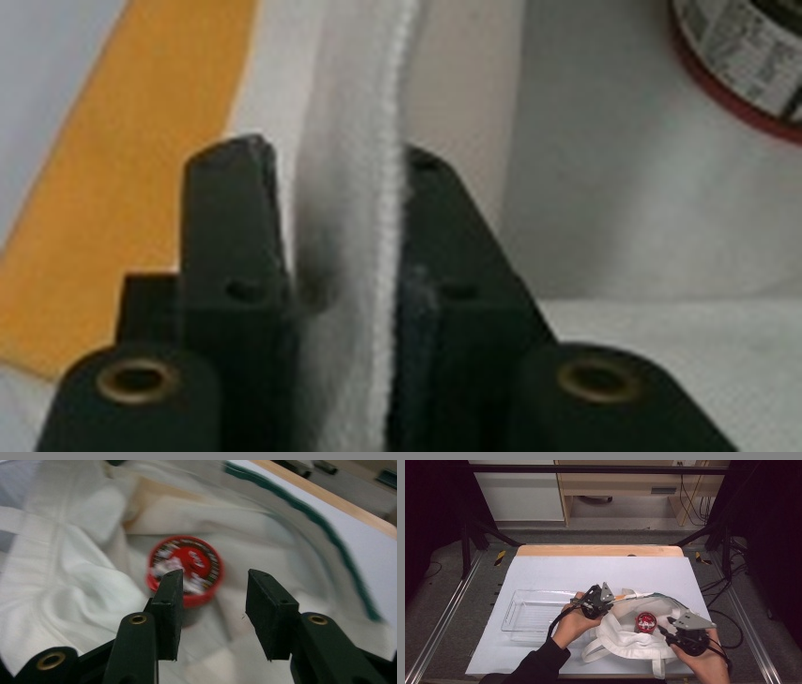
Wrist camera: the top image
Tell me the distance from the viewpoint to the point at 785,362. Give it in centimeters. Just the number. 18
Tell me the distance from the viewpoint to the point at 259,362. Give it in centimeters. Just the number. 8
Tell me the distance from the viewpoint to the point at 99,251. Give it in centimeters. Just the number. 15
